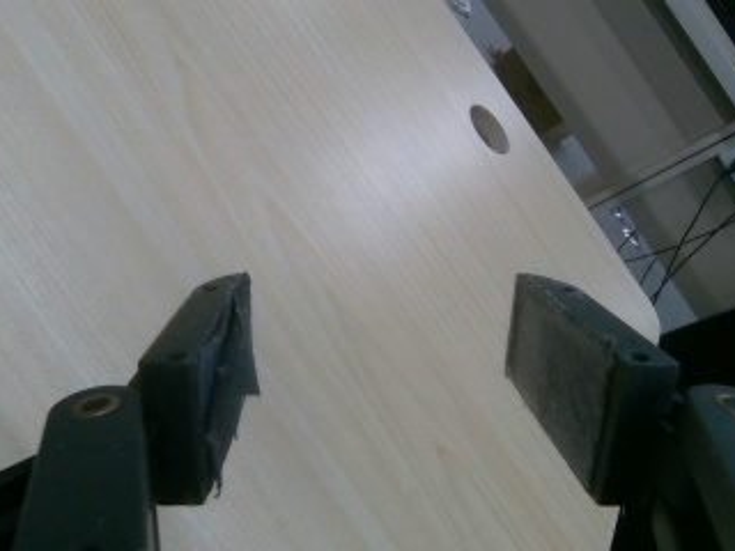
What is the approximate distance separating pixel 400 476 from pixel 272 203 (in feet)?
0.466

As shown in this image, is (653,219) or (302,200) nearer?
(302,200)

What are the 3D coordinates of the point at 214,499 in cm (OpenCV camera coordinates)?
(-5.3, 7.8, 17.0)

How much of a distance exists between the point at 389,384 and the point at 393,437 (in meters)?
0.025

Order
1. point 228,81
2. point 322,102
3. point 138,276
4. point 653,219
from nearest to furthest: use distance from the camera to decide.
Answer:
point 138,276, point 228,81, point 322,102, point 653,219

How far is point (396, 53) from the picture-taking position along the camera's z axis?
15.20 inches

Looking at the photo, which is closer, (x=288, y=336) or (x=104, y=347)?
(x=104, y=347)

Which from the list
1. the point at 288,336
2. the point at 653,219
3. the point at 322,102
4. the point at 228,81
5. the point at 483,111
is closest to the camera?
the point at 288,336

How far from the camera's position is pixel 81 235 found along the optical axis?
0.175 meters

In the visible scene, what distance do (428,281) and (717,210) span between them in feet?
3.162

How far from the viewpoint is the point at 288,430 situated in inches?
7.86

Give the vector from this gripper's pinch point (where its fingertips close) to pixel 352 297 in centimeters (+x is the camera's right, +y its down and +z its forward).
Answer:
(-0.9, 0.5, 14.1)

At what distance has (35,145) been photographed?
176 mm

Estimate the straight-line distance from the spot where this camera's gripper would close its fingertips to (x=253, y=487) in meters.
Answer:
0.108

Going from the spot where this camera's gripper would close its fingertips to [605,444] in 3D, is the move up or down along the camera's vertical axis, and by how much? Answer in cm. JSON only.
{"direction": "down", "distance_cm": 1.8}

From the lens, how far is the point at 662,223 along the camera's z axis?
1077 millimetres

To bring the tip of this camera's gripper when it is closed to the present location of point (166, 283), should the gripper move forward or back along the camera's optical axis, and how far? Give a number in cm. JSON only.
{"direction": "forward", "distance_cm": 7.7}

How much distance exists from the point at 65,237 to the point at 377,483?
0.160 m

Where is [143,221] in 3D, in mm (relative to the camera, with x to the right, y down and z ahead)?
(-89, -22, 193)

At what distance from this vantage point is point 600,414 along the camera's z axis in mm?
74

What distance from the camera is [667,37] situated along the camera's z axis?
100.5cm

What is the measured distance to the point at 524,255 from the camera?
392 mm

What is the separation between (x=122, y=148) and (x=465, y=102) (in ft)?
1.016

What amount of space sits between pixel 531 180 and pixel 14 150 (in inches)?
15.66

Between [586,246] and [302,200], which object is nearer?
[302,200]

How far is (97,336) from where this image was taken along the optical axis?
16.5cm

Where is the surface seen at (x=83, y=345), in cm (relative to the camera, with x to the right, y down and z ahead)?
(-9.5, 2.4, 16.1)
